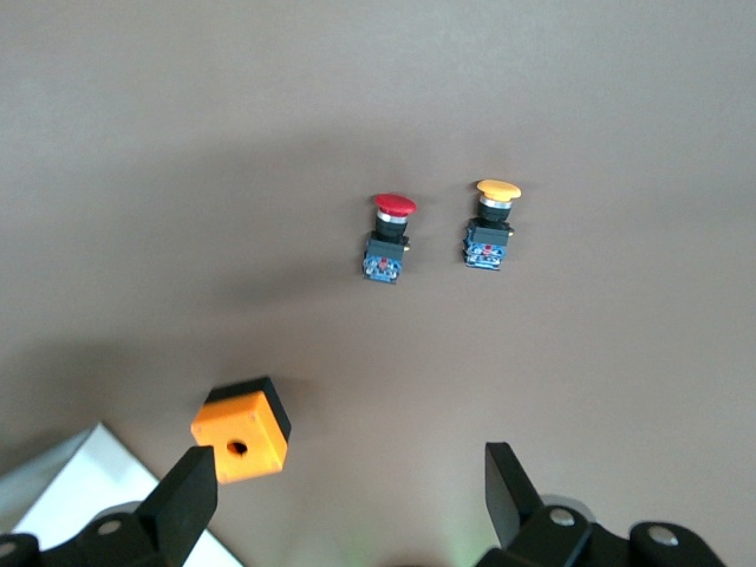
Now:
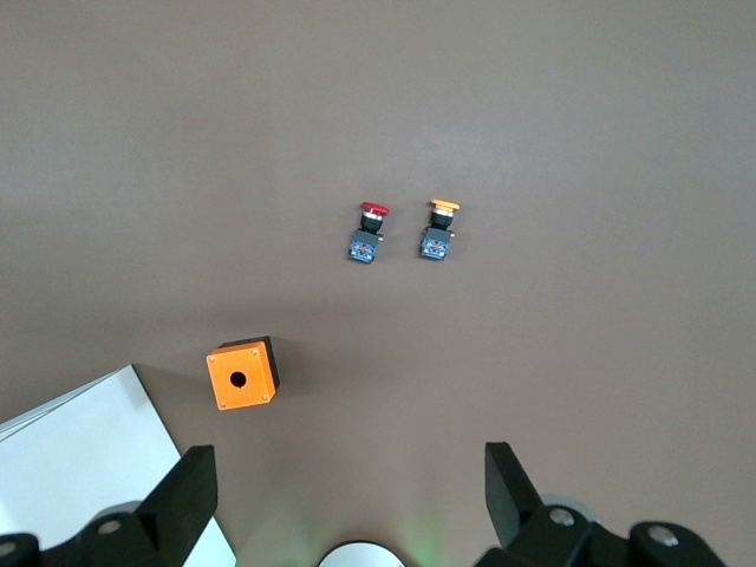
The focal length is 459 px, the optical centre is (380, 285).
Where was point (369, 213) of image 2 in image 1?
[386, 215]
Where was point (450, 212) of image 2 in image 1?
[506, 202]
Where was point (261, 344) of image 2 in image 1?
[260, 397]
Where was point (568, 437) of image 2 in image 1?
[653, 453]
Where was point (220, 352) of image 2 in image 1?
[208, 417]
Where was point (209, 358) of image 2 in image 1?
[196, 426]
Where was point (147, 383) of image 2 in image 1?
[125, 439]
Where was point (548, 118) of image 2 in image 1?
[663, 32]
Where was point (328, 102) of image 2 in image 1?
[305, 39]
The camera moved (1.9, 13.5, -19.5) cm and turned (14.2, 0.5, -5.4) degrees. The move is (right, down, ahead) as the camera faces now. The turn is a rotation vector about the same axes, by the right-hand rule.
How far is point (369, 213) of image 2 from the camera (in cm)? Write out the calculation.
In image 1: (386, 215)
Lens distortion: small
Without the rotation = (386, 215) rotated by (-14.2, -0.5, 5.4) degrees = (383, 330)
Parallax in y = 330 - 213 = 117 px
Pixels from centre = 330 - 285 = 45 px
Depth = (focal length · move down - pixels from centre · move ahead) / parallax = (459 · 13.5 - 45 · (-19.5)) / 117 = (6196.5 - (-877.5)) / 117 = 7074 / 117 = 60.5 cm
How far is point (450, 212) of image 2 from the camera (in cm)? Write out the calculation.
In image 1: (506, 202)
Lens distortion: small
Without the rotation = (506, 202) rotated by (-14.2, -0.5, 5.4) degrees = (502, 328)
Parallax in y = 328 - 212 = 116 px
Pixels from centre = 328 - 285 = 43 px
Depth = (focal length · move down - pixels from centre · move ahead) / parallax = (459 · 13.5 - 43 · (-19.5)) / 116 = (6196.5 - (-838.5)) / 116 = 7035 / 116 = 60.6 cm
